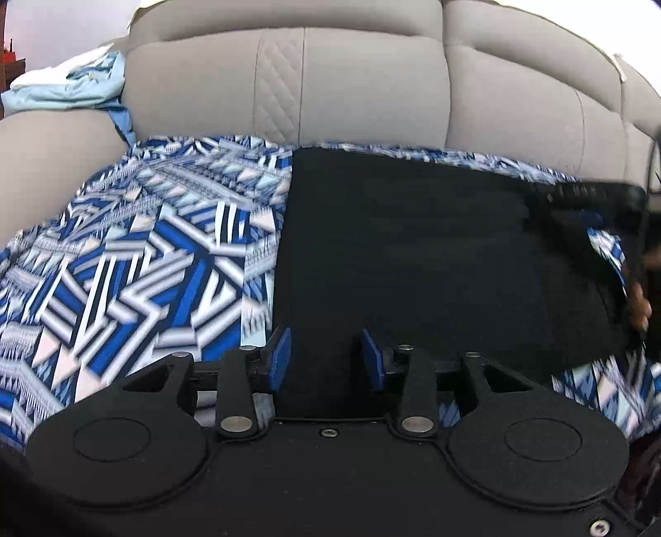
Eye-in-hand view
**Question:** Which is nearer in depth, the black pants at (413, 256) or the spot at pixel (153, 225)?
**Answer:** black pants at (413, 256)

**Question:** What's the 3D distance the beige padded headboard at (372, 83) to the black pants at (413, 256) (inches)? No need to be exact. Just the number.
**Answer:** 17

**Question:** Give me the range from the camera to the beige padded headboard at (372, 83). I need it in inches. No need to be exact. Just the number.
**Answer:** 19

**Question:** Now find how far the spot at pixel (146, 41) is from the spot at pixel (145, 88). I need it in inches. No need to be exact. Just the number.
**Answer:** 5

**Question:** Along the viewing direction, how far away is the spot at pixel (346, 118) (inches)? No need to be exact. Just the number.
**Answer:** 20

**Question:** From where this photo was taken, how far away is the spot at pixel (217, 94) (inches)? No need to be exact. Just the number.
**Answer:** 19

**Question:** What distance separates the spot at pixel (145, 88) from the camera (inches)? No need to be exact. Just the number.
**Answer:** 18

